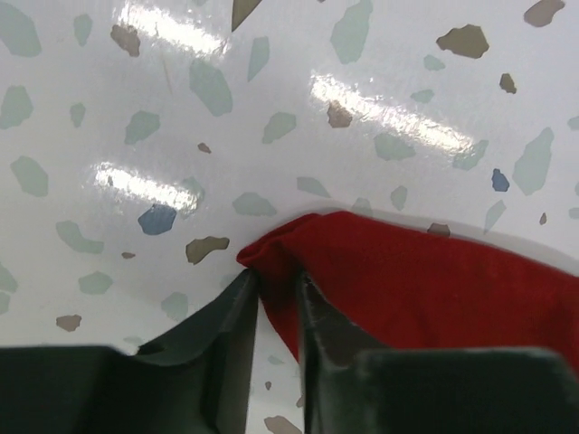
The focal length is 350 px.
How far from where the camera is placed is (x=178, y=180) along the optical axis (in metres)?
0.14

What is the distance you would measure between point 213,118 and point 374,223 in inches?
2.94

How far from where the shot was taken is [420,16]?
12.3 cm

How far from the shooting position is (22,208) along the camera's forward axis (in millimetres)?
135

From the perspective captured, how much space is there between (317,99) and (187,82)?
0.155 feet

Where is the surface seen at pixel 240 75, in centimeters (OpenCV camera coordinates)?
(-2.0, -5.2, 12.5)

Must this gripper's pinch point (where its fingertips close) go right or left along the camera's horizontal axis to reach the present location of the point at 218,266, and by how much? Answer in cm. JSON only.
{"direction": "left", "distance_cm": 2.4}

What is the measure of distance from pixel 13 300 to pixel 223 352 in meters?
0.13

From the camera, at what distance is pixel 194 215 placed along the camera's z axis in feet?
0.46

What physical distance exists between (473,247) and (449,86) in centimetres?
6.7

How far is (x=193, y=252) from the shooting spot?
5.73 inches

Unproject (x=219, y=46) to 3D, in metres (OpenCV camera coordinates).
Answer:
(-0.026, -0.060, 0.122)

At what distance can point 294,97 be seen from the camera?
0.13m

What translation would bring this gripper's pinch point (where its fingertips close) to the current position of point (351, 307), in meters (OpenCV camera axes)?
(0.033, 0.014, 0.005)

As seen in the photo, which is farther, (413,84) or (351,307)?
(351,307)

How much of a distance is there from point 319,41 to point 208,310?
9.8 cm

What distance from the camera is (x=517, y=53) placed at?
0.422 feet

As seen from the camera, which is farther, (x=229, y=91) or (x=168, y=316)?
(x=168, y=316)

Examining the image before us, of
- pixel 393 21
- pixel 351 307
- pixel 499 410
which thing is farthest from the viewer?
pixel 351 307

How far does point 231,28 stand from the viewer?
12.0 cm

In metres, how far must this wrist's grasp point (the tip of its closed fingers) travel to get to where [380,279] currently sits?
0.04

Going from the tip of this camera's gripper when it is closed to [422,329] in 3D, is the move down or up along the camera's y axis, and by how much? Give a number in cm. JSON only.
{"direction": "down", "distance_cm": 2.5}

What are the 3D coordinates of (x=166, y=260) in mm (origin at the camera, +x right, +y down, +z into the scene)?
(-54, 17, 146)

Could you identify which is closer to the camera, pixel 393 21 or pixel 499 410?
pixel 499 410

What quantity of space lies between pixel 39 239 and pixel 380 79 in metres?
0.15

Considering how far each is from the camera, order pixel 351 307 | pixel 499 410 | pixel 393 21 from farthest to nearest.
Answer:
pixel 351 307, pixel 393 21, pixel 499 410

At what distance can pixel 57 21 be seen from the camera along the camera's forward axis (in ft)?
0.38
